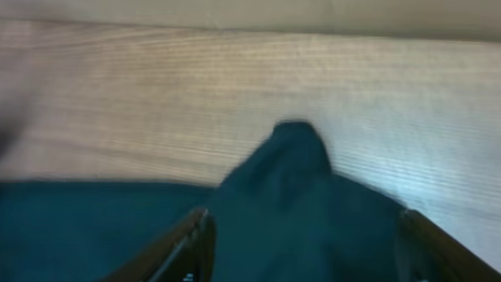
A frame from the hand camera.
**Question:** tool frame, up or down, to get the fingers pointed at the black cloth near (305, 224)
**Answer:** Down.

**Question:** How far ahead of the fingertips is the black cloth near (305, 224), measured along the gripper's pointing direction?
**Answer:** 157 mm.

